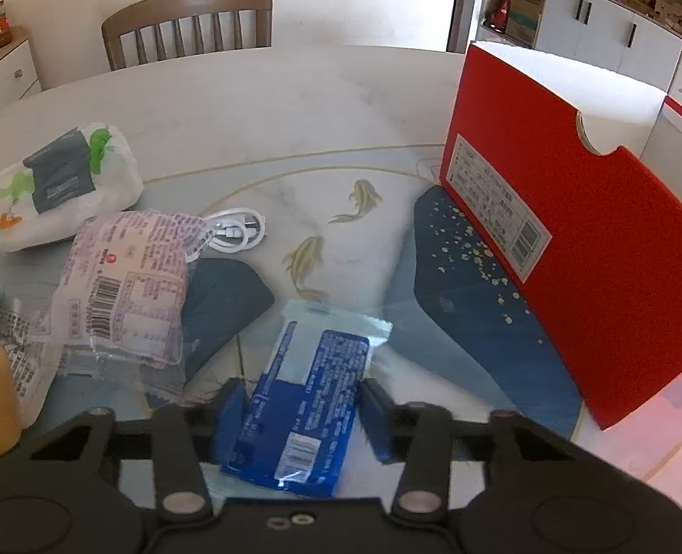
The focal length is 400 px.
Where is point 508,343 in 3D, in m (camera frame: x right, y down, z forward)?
(0.087, 0.033, 0.194)

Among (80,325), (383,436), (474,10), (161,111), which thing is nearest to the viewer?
(383,436)

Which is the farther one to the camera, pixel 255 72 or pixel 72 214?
pixel 255 72

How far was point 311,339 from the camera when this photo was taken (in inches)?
6.18

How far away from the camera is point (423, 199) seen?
0.267 meters

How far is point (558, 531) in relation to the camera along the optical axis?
0.045 meters

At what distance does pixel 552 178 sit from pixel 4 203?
315 millimetres

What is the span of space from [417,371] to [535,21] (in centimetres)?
268.4

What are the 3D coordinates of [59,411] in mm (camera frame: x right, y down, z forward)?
(-128, 61, 143)

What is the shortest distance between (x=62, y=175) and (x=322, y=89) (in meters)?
0.269

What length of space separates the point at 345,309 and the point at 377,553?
0.155 m

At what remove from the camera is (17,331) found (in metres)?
0.153

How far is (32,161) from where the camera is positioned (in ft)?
0.633

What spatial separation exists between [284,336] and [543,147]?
0.509 feet

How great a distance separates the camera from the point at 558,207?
17.8cm

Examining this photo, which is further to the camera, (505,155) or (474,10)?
(474,10)

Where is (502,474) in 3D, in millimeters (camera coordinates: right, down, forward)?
(30, 35, 63)

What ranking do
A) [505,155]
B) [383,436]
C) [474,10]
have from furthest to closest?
[474,10], [505,155], [383,436]

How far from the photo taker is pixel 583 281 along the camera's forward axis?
6.66 inches

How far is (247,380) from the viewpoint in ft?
0.548

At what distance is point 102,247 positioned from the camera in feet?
0.520

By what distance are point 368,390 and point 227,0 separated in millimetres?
1056

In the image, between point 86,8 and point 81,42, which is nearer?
point 86,8
